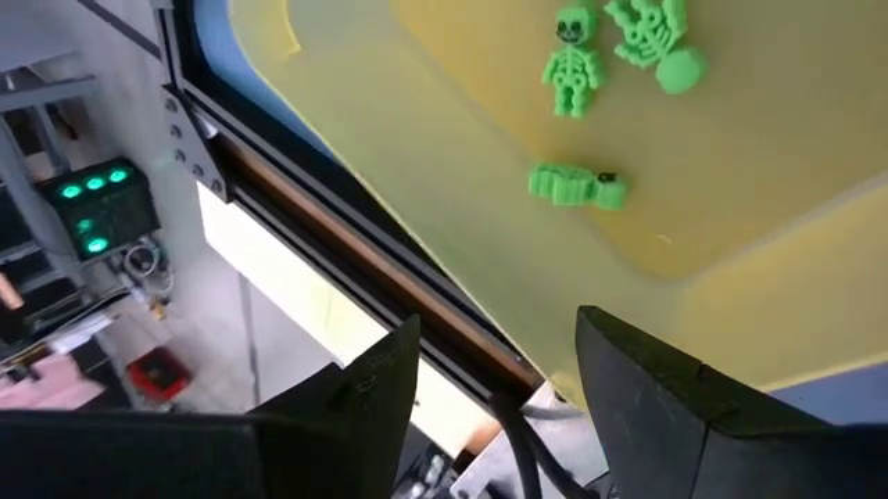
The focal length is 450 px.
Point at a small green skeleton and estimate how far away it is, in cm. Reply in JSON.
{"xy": [572, 74], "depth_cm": 14.8}
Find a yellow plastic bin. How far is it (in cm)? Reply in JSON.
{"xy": [736, 261], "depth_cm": 15.7}
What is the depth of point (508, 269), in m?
0.161
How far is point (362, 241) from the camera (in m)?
0.257
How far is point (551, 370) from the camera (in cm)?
14.8
